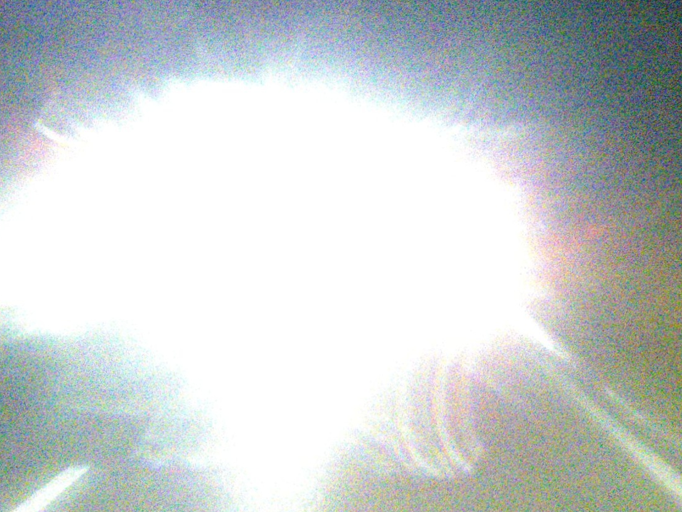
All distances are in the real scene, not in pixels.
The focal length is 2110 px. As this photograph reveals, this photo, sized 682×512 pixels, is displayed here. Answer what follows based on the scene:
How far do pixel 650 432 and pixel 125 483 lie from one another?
4.90m

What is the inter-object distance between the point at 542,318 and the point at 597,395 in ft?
31.2

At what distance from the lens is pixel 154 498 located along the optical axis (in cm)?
1163

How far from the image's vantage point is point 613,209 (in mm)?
61013

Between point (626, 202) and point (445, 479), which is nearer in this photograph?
point (445, 479)

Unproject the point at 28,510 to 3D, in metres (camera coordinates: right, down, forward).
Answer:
(-1.55, 1.25, 10.53)

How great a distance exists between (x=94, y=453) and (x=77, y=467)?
318 millimetres

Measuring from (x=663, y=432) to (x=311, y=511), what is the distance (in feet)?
15.3

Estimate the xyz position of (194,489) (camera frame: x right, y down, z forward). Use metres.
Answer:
(-0.80, 1.27, 11.61)

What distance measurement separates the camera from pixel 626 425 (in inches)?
606

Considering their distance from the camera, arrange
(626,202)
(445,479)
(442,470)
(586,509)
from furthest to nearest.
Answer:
(626,202), (442,470), (445,479), (586,509)

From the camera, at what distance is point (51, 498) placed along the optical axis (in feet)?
36.7

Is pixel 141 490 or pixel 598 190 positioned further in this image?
pixel 598 190

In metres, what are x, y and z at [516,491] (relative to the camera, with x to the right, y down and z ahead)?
(0.99, 1.32, 11.89)

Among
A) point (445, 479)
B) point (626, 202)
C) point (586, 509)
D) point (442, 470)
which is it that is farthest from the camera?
point (626, 202)

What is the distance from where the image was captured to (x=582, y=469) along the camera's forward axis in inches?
509

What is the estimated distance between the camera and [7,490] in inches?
450

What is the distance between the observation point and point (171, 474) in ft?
40.4

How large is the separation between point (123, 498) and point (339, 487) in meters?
1.22

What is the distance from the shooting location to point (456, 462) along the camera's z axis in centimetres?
1299

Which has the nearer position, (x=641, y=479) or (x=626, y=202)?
(x=641, y=479)

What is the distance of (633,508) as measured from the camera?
37.1ft

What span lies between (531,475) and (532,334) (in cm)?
1528
